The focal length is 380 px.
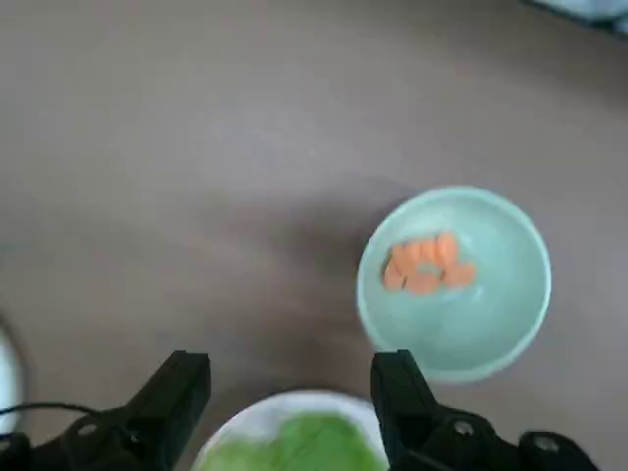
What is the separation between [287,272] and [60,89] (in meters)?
0.217

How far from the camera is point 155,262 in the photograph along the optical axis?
0.957 ft

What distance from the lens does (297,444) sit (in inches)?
11.49

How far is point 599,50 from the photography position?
0.890 feet

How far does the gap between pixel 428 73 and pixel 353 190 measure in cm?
10.1

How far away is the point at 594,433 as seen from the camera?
0.985 ft

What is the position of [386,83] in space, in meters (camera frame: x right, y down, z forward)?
(0.050, -0.114, 0.276)

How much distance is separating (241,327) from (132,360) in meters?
0.092

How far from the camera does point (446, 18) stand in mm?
270

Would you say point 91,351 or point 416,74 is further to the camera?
point 91,351

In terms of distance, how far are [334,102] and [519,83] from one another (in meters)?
0.136

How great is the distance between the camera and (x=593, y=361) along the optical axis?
29.4 cm

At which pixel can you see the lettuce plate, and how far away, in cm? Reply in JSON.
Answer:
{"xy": [294, 438], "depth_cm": 29.2}

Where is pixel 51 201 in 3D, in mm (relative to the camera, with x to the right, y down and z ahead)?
(-204, -29, 288)

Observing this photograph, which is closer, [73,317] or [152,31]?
[152,31]

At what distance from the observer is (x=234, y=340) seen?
297 mm

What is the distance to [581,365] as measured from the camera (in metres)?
0.295
